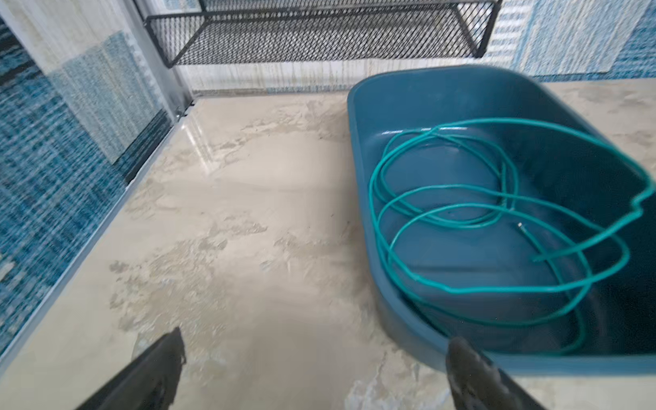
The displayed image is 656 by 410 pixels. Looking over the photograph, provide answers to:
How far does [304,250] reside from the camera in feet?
0.72

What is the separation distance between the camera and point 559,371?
0.348ft

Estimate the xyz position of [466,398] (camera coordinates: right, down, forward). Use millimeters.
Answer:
(42, 56, 87)

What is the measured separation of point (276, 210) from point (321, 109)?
6.64 inches

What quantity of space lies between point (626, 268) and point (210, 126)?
15.83 inches

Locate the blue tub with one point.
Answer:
(411, 338)

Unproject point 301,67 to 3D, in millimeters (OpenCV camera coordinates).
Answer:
(-41, -188, 387)

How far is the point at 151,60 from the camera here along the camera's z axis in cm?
37.8

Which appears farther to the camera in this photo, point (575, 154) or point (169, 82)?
point (169, 82)

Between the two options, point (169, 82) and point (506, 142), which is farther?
point (169, 82)

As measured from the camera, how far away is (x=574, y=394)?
15.6 cm

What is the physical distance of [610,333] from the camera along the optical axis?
16.5cm

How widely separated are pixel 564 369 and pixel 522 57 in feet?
1.35

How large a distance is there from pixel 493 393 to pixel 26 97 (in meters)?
0.39

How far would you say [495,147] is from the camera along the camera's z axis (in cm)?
27.2

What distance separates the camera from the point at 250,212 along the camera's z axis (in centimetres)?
25.0

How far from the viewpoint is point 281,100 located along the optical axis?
0.38 m

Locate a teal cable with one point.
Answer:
[486,222]

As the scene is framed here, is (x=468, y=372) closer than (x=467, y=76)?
Yes
